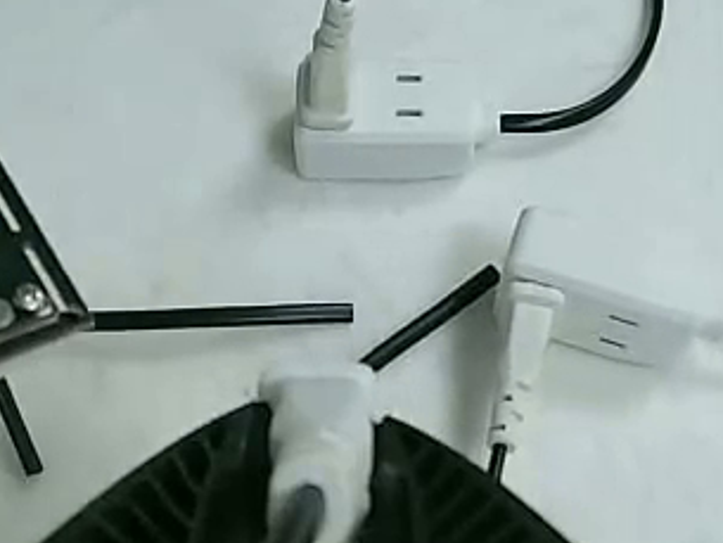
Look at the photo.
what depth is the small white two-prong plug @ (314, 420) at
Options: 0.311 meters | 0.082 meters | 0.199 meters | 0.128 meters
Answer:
0.128 meters
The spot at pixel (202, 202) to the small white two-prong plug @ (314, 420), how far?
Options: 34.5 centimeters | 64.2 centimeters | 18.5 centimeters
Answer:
18.5 centimeters
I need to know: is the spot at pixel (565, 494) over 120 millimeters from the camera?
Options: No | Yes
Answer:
Yes
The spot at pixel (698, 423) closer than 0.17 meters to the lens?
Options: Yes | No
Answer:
No
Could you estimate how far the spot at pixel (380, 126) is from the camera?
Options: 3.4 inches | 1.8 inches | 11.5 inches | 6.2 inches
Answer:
11.5 inches
